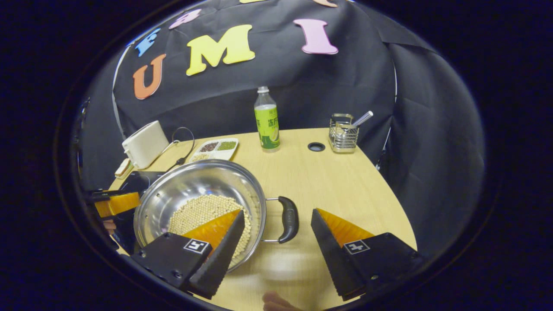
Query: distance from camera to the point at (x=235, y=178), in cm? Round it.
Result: ~27 centimetres
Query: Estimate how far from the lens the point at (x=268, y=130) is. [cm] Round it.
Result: ~39 centimetres
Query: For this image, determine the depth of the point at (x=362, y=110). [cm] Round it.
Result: ~61 centimetres
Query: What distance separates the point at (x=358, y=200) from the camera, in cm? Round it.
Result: ~25 centimetres
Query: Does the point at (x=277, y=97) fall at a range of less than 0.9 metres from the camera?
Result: Yep
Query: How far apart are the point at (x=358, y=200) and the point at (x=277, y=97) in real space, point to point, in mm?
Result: ~582 millimetres
